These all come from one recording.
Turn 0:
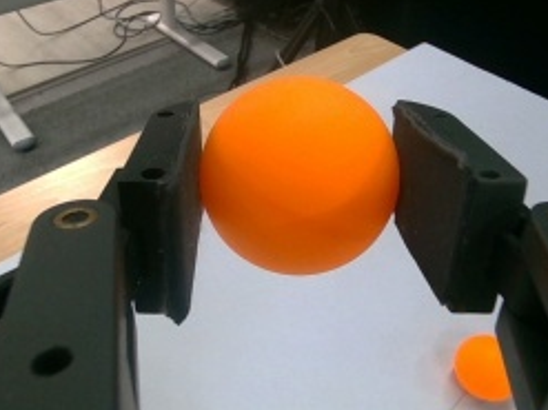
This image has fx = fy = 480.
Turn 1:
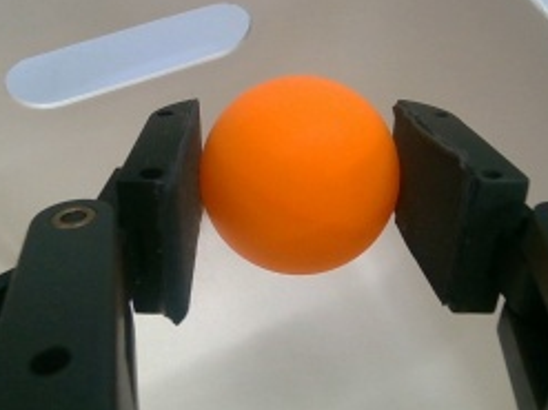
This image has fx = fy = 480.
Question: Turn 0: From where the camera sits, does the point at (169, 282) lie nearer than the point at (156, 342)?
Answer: Yes.

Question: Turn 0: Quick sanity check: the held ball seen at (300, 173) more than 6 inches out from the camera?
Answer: No.

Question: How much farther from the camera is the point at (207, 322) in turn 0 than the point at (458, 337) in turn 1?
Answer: 5.0 inches.

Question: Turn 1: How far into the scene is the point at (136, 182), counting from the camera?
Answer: 3.1 inches.

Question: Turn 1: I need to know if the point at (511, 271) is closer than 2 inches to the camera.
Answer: No.

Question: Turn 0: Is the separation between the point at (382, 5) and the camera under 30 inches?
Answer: No.

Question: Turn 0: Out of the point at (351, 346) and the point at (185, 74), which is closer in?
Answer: The point at (351, 346).

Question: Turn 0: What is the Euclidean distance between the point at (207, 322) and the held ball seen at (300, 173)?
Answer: 10.8 inches.

